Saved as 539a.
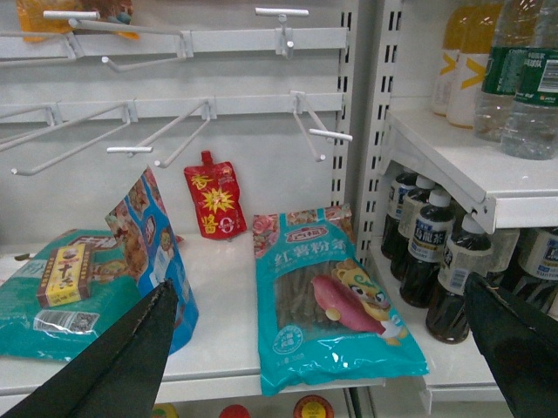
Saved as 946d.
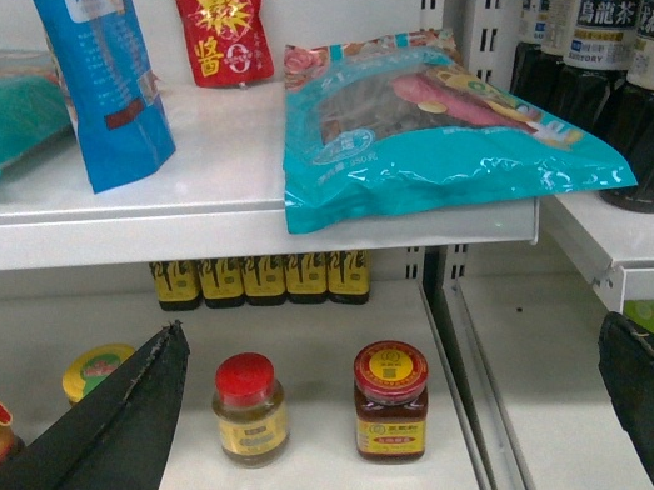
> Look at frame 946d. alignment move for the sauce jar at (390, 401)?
right by 0.035m, down by 0.291m
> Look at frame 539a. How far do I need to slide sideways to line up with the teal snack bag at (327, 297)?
right by 0.051m
